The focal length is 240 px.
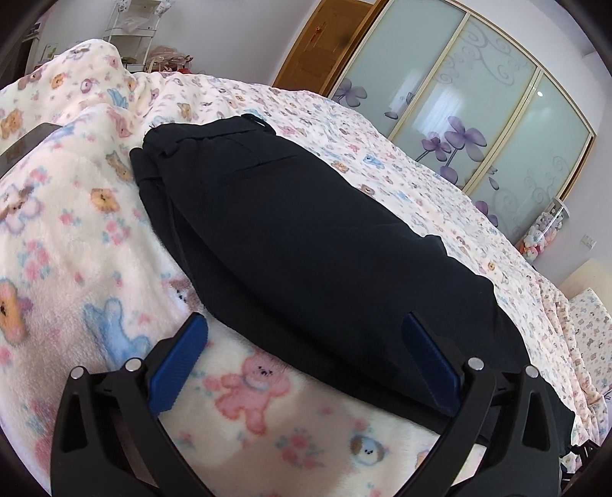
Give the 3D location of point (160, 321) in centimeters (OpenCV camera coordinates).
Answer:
(-6.7, 3.3, 9.0)

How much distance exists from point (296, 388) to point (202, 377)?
0.044m

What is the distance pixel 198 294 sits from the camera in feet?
0.367

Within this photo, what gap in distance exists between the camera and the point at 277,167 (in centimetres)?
18.8

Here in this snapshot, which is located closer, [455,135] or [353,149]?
[353,149]

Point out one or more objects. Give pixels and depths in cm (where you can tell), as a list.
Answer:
- pants (306, 229): 15.0 cm
- fleece blanket (95, 249)
- bed sheet (402, 164)

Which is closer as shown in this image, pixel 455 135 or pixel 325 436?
pixel 325 436

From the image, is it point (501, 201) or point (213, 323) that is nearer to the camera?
point (213, 323)

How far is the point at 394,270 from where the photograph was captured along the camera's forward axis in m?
0.159

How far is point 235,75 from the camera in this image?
2048 mm

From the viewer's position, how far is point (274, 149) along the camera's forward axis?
0.679 ft

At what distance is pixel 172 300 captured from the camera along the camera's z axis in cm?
10.4

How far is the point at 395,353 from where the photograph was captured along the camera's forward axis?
11.8cm

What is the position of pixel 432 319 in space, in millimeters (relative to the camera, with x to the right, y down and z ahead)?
(92, 50, 147)

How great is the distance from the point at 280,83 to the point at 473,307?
3343mm

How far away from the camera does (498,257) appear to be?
0.670 metres

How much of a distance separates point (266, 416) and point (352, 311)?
0.073 metres

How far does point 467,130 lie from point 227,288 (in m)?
2.315
